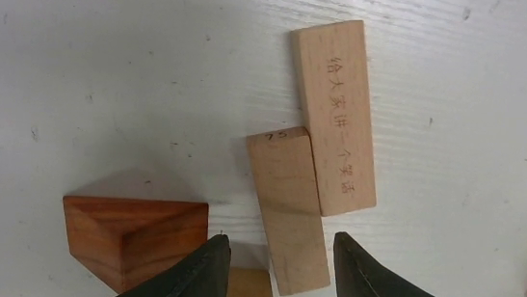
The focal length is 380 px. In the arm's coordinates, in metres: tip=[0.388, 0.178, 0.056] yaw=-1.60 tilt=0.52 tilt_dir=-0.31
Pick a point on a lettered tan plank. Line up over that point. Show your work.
Lettered tan plank: pixel (328, 51)
Going straight down, the gripper lands at: (277, 225)
Error right in the image ≈ 0.019 m
Error up in the image ≈ 0.070 m
Image right, in the arm's axes = (cos(yaw), sin(yaw)) = (cos(-1.60), sin(-1.60)) = (-0.029, -1.000)
Image up, in the arm's axes = (-sin(yaw), cos(yaw)) = (1.000, -0.029)
Move = error right × image right + error up × image up = 0.019 × (-0.029, -1.000) + 0.070 × (1.000, -0.029) = (0.069, -0.021) m
New position = tip + move = (0.388, 0.178) + (0.069, -0.021) = (0.457, 0.157) m
Length of the move = √(0.069² + (-0.021)²) = 0.072 m
Lined up before the move (within 0.02 m)? 0.072 ≥ 0.02, so no
